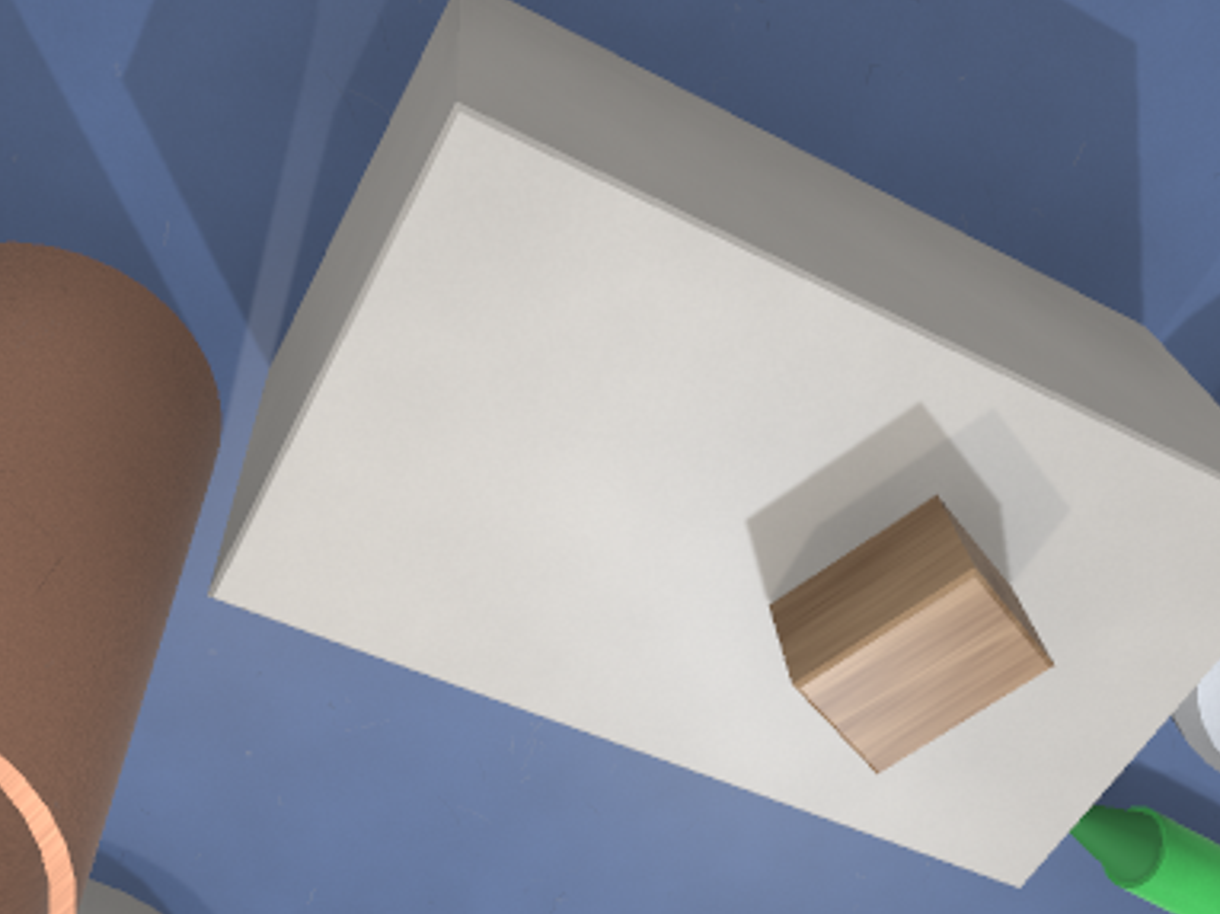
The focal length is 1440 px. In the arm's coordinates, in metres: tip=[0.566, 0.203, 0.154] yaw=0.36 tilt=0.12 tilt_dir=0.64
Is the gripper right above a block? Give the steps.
Block: pixel (908, 637)
Spot straight below the gripper: (560, 229)
Error right in the image ≈ 0.045 m
Error up in the image ≈ -0.051 m
Image right, in the arm's axes = (cos(yaw), sin(yaw)) = (cos(0.36), sin(0.36)) = (0.936, 0.352)
Image up, in the arm's axes = (-sin(yaw), cos(yaw)) = (-0.352, 0.936)
Move = error right × image right + error up × image up = 0.045 × (0.936, 0.352) + (-0.051) × (-0.352, 0.936) = (0.060, -0.032) m
New position = tip + move = (0.566, 0.203) + (0.060, -0.032) = (0.626, 0.171) m
Distance to move = √(0.060² + (-0.032)²) = 0.068 m
Lined up (within 0.02 m)? 0.068 ≥ 0.02, so no
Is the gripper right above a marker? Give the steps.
Marker: pixel (1212, 886)
Spot straight below the gripper: (560, 229)
Error right in the image ≈ 0.149 m
Error up in the image ≈ -0.182 m
Image right, in the arm's axes = (cos(yaw), sin(yaw)) = (cos(0.36), sin(0.36)) = (0.936, 0.352)
Image up, in the arm's axes = (-sin(yaw), cos(yaw)) = (-0.352, 0.936)
Move = error right × image right + error up × image up = 0.149 × (0.936, 0.352) + (-0.182) × (-0.352, 0.936) = (0.204, -0.118) m
New position = tip + move = (0.566, 0.203) + (0.204, -0.118) = (0.770, 0.085) m
Distance to move = √(0.204² + (-0.118)²) = 0.236 m
Lined up (within 0.02 m)? 0.236 ≥ 0.02, so no
